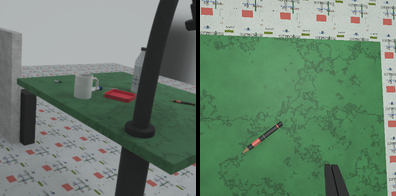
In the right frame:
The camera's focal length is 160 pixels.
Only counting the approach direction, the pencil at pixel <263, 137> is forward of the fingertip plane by seventeen centimetres.
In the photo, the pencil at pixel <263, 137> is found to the left of the gripper.
